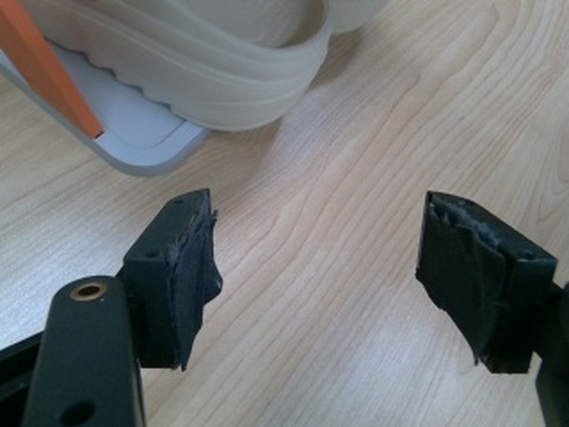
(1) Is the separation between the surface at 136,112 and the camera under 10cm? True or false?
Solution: false
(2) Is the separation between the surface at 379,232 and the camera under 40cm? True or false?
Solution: true
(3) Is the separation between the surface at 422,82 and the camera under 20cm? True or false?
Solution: false
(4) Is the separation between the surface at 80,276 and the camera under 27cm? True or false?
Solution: true
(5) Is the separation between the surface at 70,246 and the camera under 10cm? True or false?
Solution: false
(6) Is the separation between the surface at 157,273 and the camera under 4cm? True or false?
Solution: false
